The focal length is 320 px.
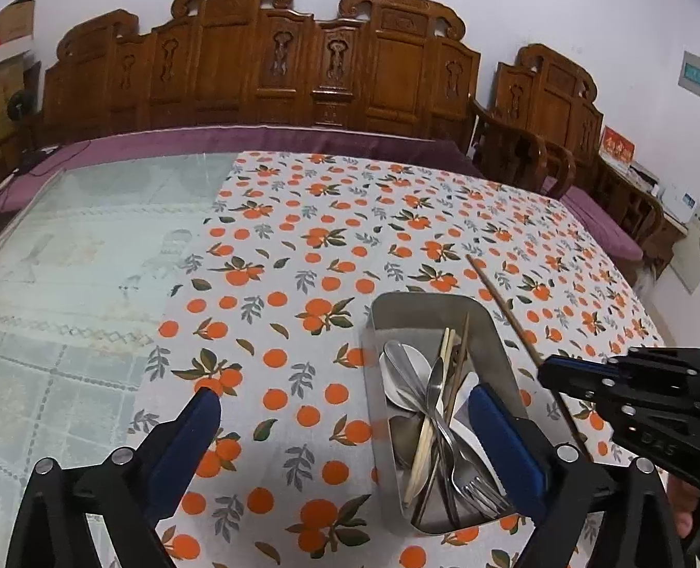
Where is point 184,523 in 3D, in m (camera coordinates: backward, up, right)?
(-0.161, -0.175, -0.122)

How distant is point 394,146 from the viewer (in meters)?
1.053

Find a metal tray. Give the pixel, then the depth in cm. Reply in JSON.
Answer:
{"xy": [495, 352], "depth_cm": 27.2}

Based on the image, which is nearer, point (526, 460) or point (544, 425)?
point (526, 460)

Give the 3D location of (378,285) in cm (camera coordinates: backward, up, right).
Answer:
(-37.2, -0.1, 3.4)

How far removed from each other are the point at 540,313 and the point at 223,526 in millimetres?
439

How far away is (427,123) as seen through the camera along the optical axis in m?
1.178

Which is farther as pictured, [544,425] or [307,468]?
[544,425]

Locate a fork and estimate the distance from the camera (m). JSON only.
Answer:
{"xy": [475, 480], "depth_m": 0.208}

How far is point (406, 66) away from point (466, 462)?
1332 mm

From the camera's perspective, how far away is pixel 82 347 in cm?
24.9

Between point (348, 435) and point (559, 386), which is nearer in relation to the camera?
point (559, 386)

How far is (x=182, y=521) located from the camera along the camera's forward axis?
0.162 metres

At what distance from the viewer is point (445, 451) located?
0.713 feet

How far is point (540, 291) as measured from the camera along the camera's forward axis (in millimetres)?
421

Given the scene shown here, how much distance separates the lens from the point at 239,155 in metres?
0.598

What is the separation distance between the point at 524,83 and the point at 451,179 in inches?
39.32

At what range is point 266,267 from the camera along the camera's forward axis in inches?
14.48

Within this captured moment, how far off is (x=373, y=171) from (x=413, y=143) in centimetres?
61.5
